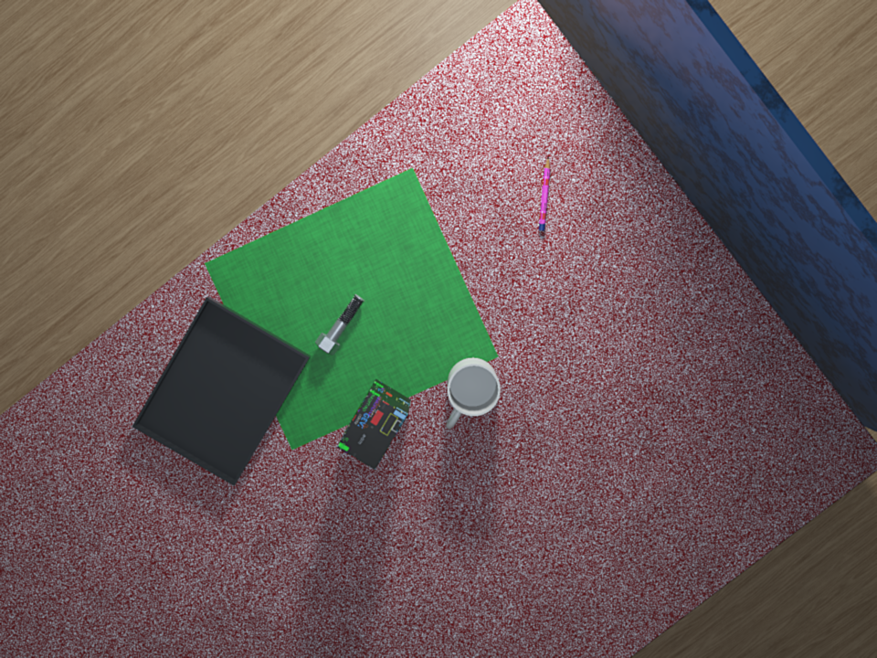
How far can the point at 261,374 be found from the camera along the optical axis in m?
1.91

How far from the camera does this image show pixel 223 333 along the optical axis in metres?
1.91

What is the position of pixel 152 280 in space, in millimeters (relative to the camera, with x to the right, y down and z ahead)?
(-605, -103, 2553)

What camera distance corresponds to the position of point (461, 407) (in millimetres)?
1870

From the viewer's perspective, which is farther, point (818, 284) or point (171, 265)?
point (171, 265)

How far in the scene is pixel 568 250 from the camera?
1.90 metres

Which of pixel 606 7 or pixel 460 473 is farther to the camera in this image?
pixel 460 473

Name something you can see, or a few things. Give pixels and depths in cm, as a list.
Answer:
- bolt [339,327]: 188.1 cm
- tray [221,390]: 191.3 cm

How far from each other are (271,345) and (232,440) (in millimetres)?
163

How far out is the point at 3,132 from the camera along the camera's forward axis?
2531mm

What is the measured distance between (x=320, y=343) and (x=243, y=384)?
0.14m

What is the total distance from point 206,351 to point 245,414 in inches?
4.62

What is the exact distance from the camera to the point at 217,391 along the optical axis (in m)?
1.91

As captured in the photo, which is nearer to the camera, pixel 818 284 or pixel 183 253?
pixel 818 284

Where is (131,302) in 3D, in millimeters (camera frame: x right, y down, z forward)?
(-651, -57, 2557)

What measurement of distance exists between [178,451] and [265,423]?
0.14 metres

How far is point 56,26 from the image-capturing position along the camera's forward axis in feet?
8.24

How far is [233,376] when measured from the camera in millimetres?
1911
